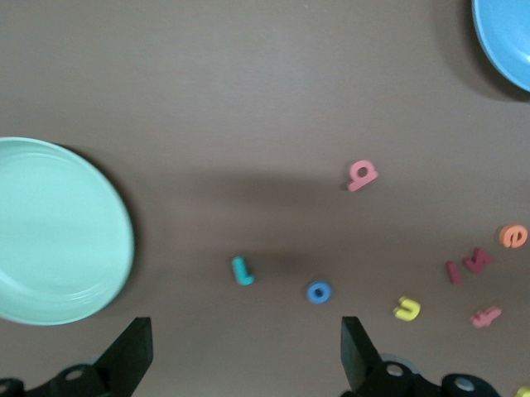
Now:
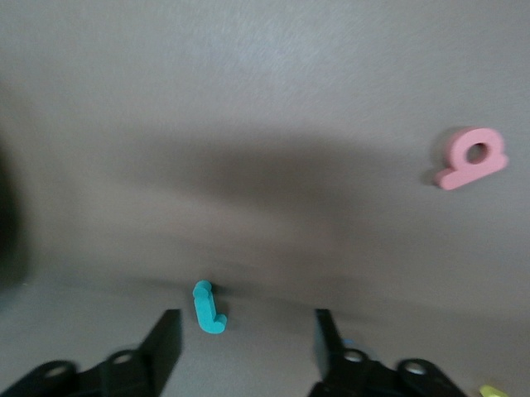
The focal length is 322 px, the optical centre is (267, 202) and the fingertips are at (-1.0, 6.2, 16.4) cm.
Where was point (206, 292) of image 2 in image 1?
[241, 260]
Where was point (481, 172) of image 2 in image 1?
[366, 181]
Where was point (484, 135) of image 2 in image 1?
[364, 163]
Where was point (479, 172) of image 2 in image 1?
[365, 181]
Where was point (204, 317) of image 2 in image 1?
[240, 276]
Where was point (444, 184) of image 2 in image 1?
[350, 189]
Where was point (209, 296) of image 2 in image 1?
[242, 264]
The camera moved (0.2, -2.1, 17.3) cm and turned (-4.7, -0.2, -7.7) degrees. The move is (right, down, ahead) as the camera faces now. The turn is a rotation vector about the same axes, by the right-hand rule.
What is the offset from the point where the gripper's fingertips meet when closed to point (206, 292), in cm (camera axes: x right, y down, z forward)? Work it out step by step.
In image 1: (241, 260)
Lens distortion: small
Corrected for the turn = (241, 260) rotated by (4.7, 0.2, 7.7) degrees = (237, 229)
Disparity in y = 229 − 292 = -63 px
Pixels from centre = 229 − 202 = 27 px
Depth = (focal length × move down − pixels from centre × move ahead) / disparity = (322 × (-2.1) − 27 × 17.3) / (-63) = (-676.2 − 467.1) / (-63) = -1143.3 / (-63) = 18.1 cm
Right of the camera = (x − centre x) × depth / focal length = (206 − 267) × 18.1 / 322 = -3.4 cm
Down from the camera = (y − centre y) × depth / focal length = (292 − 202) × 18.1 / 322 = 5.1 cm
Offset = (right, down, depth) − fingertips = (-3.4, 5.1, 18.1) − (-1.0, 6.2, 16.4) = (-2.4, -1.1, 1.7) cm
Would the fingertips close on that exact spot? no
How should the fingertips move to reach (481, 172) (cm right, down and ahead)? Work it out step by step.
In image 1: (366, 181)
Lens distortion: small
Corrected for the turn = (366, 181) rotated by (4.7, 0.2, 7.7) degrees = (372, 168)
Disparity in x = 372 − 481 = -109 px
Pixels from centre = 372 − 267 = 105 px
Depth = (focal length × move right − pixels from centre × move ahead) / disparity = (322 × 0.2 − 105 × 17.3) / (-109) = (64.4 − 1816.5) / (-109) = -1752.1 / (-109) = 16.1 cm
Right of the camera = (x − centre x) × depth / focal length = (481 − 267) × 16.1 / 322 = 10.7 cm
Down from the camera = (y − centre y) × depth / focal length = (172 − 202) × 16.1 / 322 = -1.5 cm
Offset = (right, down, depth) − fingertips = (10.7, -1.5, 16.1) − (-1.0, 6.2, 16.4) = (11.7, -7.7, -0.3) cm
Would the fingertips close on that exact spot? no
